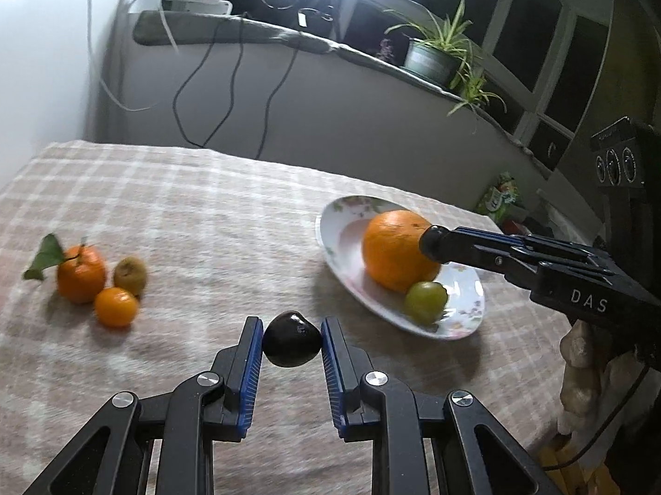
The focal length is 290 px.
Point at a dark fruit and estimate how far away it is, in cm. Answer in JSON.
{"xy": [291, 338], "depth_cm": 11.1}
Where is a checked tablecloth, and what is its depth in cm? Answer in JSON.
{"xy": [187, 203], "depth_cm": 25.9}
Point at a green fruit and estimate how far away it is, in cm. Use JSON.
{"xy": [426, 302], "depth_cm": 18.7}
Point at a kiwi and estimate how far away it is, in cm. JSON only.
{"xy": [130, 275], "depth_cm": 16.2}
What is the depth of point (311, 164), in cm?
69.4
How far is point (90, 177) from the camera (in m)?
0.244
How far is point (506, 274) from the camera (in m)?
0.121
